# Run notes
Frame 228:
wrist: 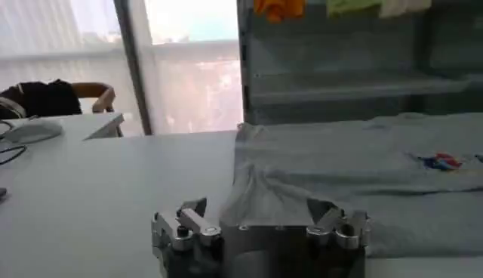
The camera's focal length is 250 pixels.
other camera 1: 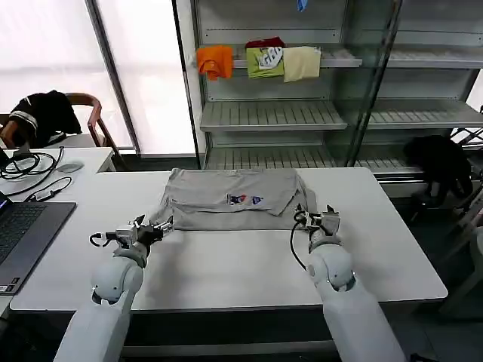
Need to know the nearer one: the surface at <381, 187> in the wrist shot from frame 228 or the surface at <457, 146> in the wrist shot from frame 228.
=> the surface at <381, 187> in the wrist shot from frame 228
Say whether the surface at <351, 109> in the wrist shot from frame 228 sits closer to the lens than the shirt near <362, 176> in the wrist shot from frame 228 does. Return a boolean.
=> false
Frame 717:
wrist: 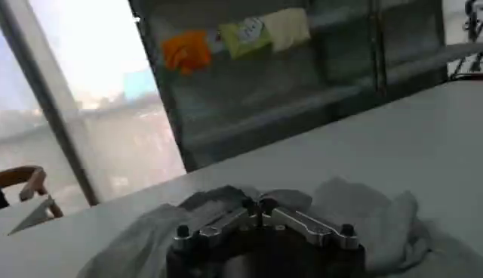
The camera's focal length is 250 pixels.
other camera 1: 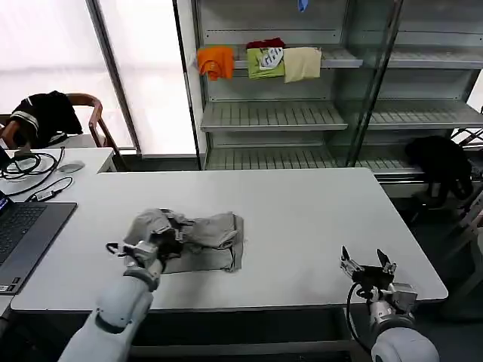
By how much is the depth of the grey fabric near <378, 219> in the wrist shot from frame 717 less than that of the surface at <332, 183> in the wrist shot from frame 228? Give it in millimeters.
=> 44 mm
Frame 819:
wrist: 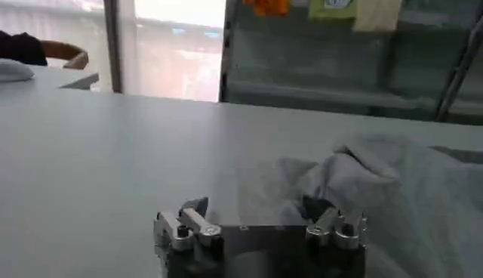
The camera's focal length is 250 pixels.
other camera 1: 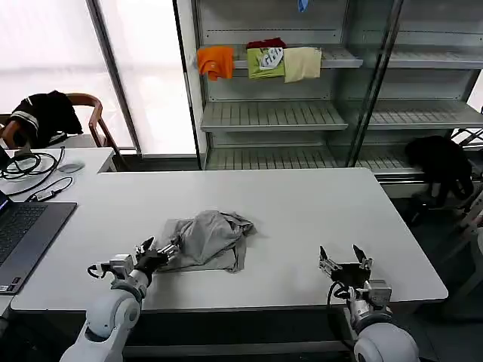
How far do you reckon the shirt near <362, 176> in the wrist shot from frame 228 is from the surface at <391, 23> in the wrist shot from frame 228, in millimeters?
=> ~1300 mm
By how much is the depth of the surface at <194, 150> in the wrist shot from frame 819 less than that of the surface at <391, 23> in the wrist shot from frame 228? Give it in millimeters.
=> 927 mm
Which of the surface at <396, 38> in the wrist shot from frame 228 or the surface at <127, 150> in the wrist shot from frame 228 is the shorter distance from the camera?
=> the surface at <127, 150> in the wrist shot from frame 228
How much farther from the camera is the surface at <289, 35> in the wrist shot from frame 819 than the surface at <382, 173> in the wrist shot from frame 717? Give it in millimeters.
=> 993 mm
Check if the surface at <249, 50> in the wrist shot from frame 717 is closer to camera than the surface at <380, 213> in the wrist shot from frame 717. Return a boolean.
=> false
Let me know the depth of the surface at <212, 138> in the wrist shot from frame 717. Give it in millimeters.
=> ~1110 mm
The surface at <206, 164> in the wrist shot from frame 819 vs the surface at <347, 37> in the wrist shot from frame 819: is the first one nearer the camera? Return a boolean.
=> true
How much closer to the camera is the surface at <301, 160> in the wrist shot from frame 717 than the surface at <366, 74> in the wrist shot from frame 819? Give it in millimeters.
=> 986 mm
